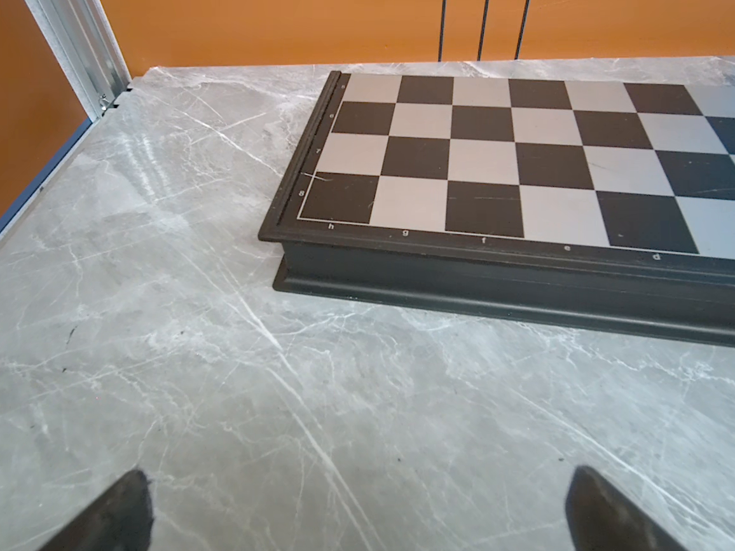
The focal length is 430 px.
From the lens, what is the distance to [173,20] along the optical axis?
0.391 metres

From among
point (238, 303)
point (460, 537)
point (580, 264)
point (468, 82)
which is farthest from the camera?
point (468, 82)

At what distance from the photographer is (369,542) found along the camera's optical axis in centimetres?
15.9

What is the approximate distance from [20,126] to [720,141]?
1.586 ft

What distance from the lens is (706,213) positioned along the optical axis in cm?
19.8

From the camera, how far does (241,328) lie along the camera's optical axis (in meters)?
0.216

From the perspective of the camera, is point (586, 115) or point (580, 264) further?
point (586, 115)

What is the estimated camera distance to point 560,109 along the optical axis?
0.257 meters

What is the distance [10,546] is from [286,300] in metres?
0.137

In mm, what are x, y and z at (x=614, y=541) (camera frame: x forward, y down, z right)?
(84, 46, 46)

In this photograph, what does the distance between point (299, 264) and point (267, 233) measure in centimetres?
2.5

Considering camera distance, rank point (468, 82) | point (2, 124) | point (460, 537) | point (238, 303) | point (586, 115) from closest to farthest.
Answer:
point (460, 537)
point (238, 303)
point (586, 115)
point (468, 82)
point (2, 124)

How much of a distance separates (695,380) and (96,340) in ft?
0.919

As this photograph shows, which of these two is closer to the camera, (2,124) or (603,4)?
(2,124)

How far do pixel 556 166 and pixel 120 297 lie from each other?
9.57 inches

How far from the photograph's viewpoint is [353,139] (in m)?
0.247

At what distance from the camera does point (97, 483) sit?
0.174 m

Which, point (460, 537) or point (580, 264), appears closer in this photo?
point (460, 537)

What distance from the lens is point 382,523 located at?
0.533ft

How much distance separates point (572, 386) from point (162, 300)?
206mm

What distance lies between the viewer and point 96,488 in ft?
0.569

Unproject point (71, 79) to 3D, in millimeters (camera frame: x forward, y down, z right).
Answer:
(389, -175, -281)

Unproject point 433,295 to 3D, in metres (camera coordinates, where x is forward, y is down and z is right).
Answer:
(0.212, 0.009, 0.032)
